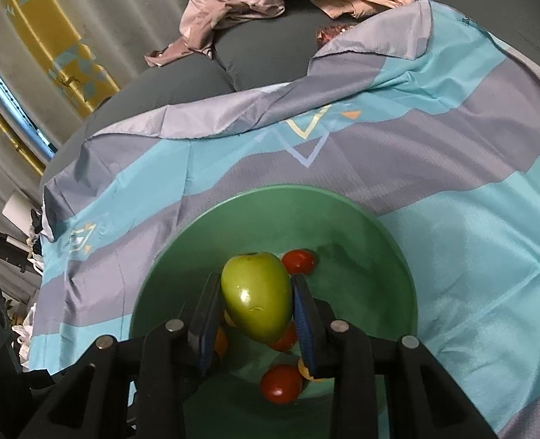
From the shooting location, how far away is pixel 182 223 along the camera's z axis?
30.1 cm

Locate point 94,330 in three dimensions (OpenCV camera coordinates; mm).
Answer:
(-281, 181, 279)

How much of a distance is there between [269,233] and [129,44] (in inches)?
39.39

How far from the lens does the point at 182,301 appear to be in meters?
0.210

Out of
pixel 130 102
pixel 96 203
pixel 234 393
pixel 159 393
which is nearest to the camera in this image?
pixel 159 393

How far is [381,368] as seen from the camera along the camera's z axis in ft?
0.211

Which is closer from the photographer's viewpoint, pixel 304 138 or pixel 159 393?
pixel 159 393

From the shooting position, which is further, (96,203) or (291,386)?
(96,203)

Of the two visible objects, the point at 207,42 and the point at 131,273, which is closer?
the point at 131,273

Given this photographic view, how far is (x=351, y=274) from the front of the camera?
0.185 meters

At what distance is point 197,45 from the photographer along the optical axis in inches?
16.54

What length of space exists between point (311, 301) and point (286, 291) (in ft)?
0.044

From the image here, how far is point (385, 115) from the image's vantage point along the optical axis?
31.0cm

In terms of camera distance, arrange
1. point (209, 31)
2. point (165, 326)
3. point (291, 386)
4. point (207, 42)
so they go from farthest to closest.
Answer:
point (207, 42), point (209, 31), point (291, 386), point (165, 326)

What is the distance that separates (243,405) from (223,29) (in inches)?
26.09

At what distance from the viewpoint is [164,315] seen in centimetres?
18.9

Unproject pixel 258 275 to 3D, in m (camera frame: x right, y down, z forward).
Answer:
(-0.005, 0.023, 0.100)

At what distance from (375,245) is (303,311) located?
79 millimetres

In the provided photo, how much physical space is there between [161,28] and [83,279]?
91.9cm

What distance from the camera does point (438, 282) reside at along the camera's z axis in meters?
0.162

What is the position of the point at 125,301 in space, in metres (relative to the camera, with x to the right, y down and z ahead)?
(-0.210, 0.121, 0.289)

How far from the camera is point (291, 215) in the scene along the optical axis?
19.6 centimetres

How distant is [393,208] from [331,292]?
0.108 m
